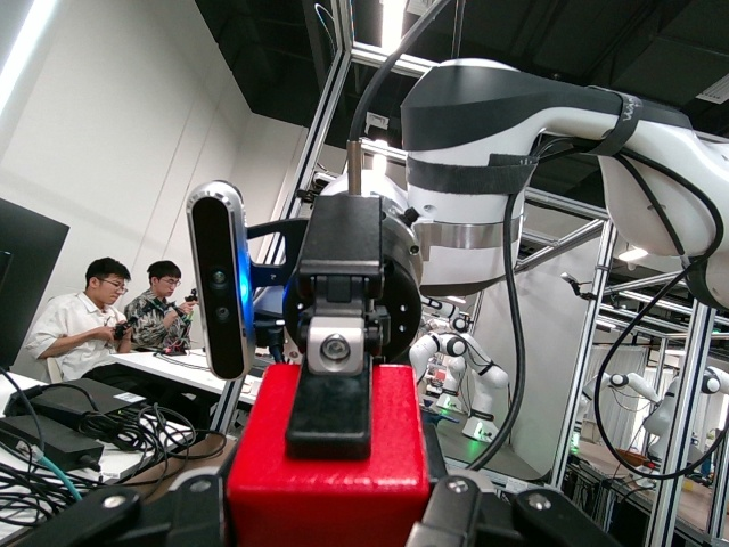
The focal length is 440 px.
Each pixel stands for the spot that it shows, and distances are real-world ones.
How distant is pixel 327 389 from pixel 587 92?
1.070 feet

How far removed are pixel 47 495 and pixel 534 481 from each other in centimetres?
173.9

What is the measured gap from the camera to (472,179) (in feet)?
1.110

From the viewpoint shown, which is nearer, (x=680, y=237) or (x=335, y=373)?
(x=335, y=373)

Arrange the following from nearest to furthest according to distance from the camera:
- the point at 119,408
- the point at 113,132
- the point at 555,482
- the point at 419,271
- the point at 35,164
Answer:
1. the point at 419,271
2. the point at 119,408
3. the point at 555,482
4. the point at 35,164
5. the point at 113,132

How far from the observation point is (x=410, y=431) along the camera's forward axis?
0.125 m

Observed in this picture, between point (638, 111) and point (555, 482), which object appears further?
point (555, 482)

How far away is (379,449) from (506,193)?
270 mm

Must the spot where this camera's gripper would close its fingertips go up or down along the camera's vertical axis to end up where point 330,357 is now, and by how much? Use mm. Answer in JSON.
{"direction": "up", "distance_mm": 40}

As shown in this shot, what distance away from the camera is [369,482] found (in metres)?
0.110

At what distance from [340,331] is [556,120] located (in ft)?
0.938

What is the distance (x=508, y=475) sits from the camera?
1.827 m

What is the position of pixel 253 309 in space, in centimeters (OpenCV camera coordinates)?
(-5.7, 1.5, 21.9)

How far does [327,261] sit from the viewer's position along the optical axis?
0.145m

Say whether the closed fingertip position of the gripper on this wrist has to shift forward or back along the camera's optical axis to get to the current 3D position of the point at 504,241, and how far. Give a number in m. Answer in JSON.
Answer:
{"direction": "forward", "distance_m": 0.190}

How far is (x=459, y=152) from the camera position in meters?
0.332

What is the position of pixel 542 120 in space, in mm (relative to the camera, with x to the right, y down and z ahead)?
(131, -119, 329)

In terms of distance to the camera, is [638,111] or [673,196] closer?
[638,111]

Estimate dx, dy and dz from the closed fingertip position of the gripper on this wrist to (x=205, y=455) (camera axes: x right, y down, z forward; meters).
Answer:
(-0.357, 0.337, 0.827)

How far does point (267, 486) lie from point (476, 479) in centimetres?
5.9

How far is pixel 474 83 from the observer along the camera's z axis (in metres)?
0.321

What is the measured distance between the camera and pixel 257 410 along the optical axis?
12.9 centimetres

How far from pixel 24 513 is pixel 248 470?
2.391ft

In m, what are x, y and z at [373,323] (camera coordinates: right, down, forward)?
(0.002, 0.014, 0.141)

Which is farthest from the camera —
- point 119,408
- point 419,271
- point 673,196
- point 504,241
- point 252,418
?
point 119,408

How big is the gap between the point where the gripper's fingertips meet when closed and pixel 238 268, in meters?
0.090

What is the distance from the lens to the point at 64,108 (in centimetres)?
273.7
